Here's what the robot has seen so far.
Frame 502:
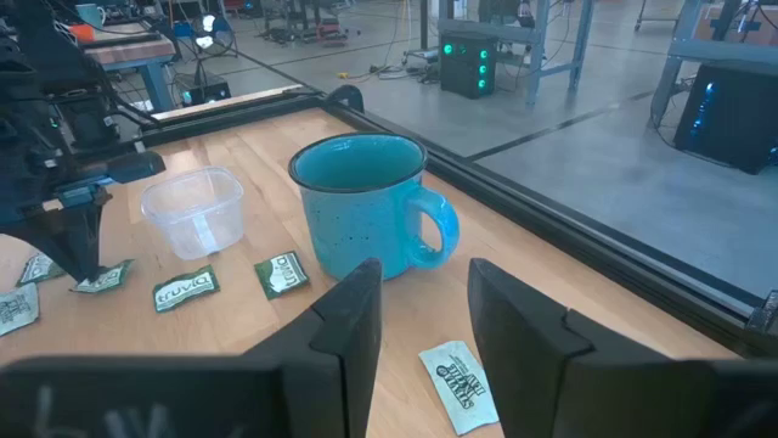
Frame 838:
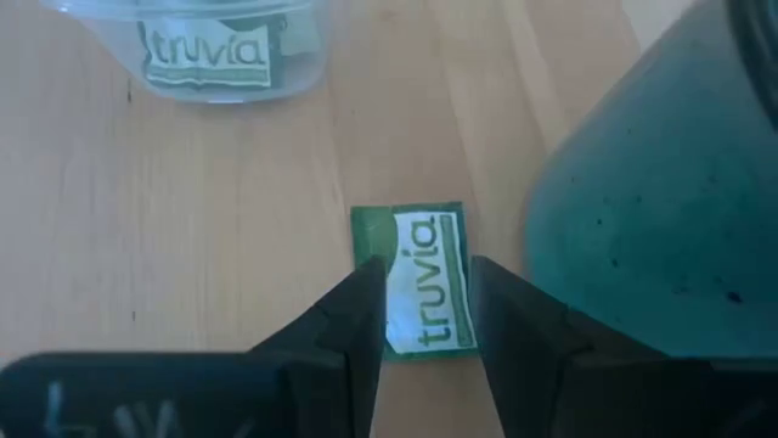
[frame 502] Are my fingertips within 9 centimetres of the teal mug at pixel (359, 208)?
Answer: No.
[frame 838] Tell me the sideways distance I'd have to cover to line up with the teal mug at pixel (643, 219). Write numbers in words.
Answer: Four centimetres to the right.
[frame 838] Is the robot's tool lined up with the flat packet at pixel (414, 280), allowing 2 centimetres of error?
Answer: Yes.
